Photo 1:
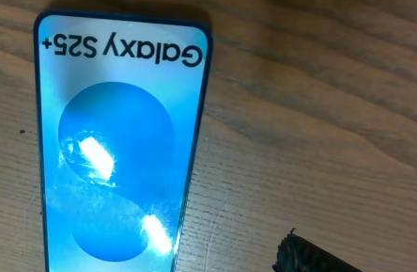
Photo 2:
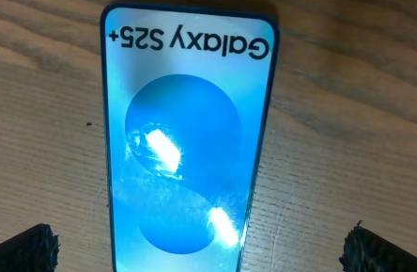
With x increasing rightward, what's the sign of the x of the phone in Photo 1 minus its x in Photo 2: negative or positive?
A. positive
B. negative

B

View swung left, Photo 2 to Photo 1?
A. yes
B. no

B

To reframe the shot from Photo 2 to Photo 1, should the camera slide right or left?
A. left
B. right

B

